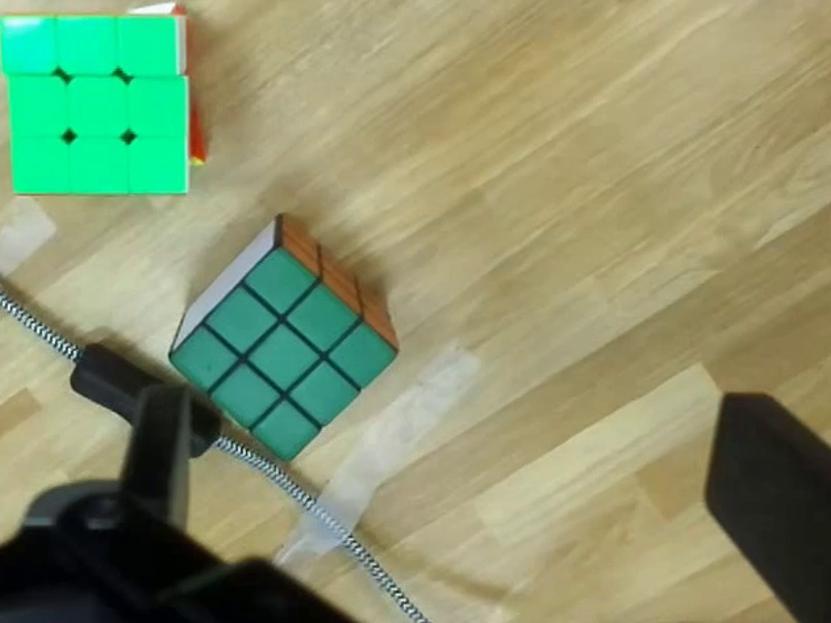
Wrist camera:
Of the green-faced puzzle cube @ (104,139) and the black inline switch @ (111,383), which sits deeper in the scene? the black inline switch
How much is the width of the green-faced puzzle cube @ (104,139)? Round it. 2 inches
